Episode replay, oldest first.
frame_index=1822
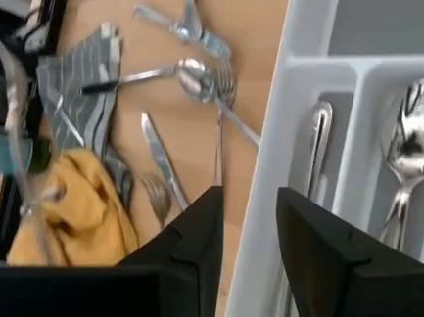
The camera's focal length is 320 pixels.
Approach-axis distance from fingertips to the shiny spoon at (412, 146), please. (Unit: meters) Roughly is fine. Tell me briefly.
0.09 m more.

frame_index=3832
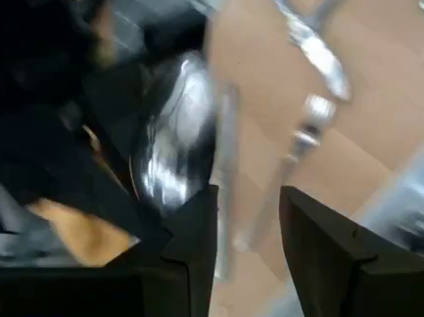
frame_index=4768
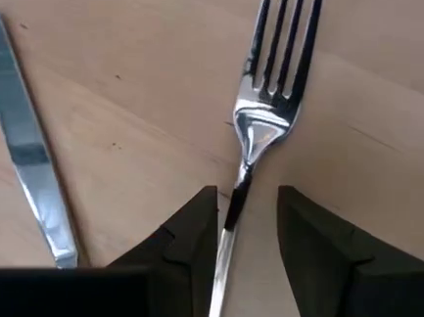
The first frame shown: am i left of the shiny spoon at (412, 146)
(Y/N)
Y

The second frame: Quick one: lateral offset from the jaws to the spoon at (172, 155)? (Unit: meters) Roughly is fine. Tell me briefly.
Close to 0.03 m to the left.

